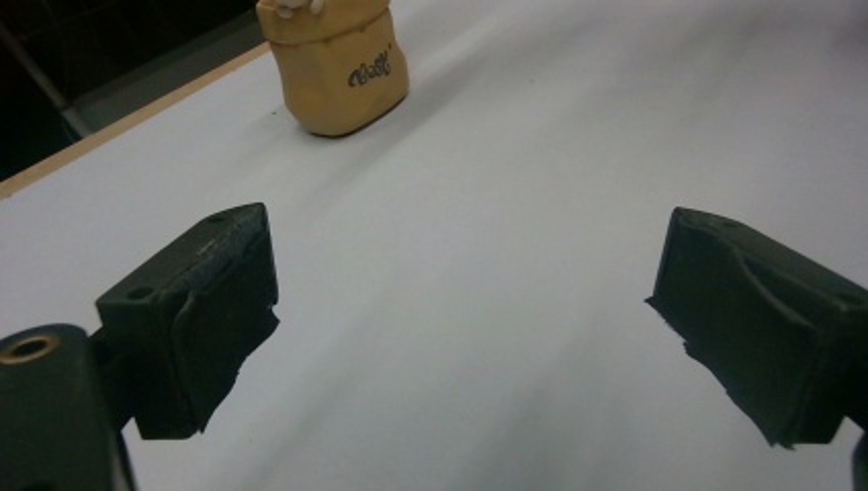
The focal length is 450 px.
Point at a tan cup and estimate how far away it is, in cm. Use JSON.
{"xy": [342, 62], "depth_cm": 25.6}
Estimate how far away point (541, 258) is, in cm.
18.3
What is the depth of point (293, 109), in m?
0.283
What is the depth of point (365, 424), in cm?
14.6
